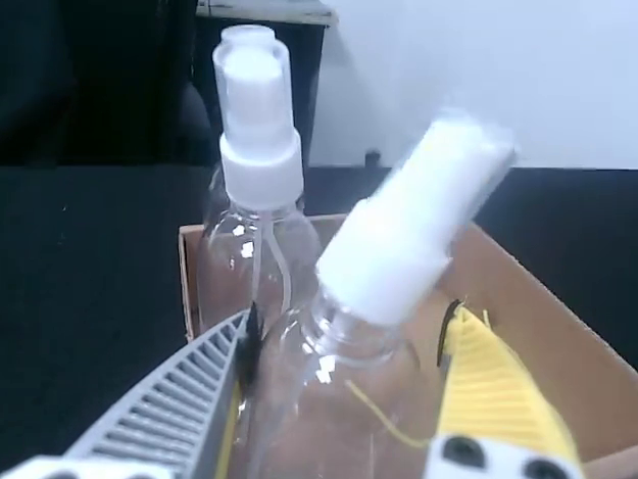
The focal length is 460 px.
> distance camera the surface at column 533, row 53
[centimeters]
Measured from the camera, the surface at column 533, row 53 is 93.0 cm away.
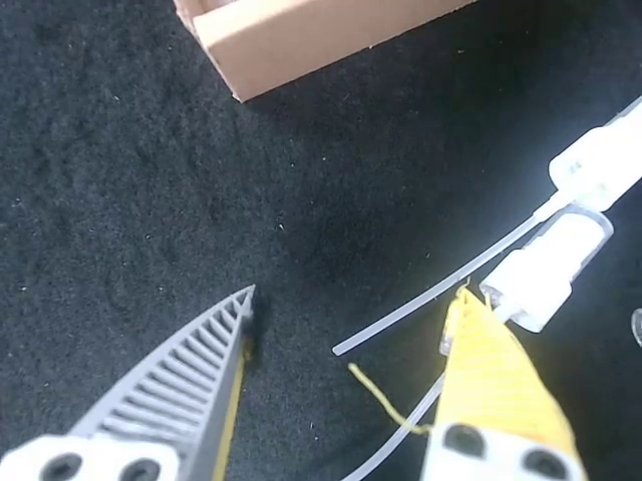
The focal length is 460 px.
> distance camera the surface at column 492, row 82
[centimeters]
Measured from the camera, the surface at column 492, row 82 is 16.7 cm away.
